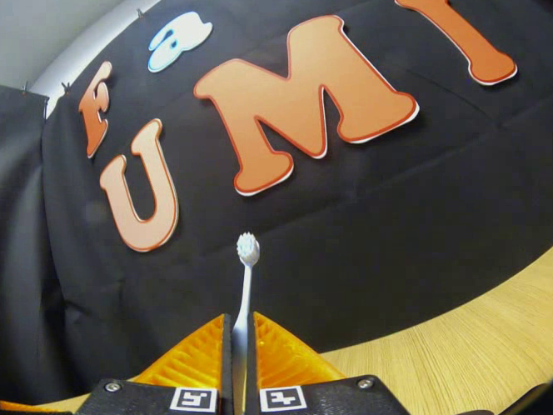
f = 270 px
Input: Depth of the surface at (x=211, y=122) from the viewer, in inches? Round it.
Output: It's roughly 20in from the lens.
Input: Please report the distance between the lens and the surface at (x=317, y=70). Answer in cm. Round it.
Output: About 42cm.
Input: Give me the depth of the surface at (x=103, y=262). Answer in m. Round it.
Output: The depth is 0.65m.
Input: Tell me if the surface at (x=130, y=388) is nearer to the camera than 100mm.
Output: yes
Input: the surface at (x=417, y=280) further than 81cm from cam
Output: no
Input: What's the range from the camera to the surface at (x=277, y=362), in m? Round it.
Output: 0.10m or so.
